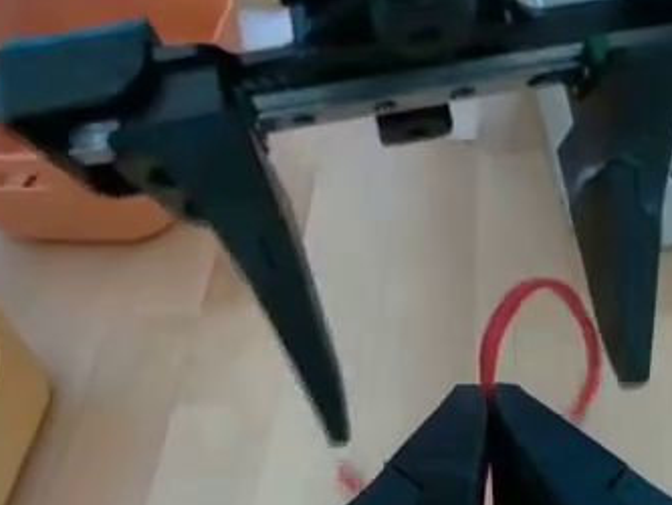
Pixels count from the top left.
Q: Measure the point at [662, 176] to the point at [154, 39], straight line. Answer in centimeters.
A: About 11.5 centimeters, straight-line.
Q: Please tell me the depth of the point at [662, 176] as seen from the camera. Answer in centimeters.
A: Its depth is about 14.2 centimeters.
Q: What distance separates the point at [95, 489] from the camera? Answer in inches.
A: About 11.5 inches from the camera.
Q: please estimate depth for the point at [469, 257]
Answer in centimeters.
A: I'd estimate 32.8 centimeters.
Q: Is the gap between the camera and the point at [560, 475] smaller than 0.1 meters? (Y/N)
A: Y
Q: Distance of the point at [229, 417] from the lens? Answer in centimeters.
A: Close to 30.1 centimeters.
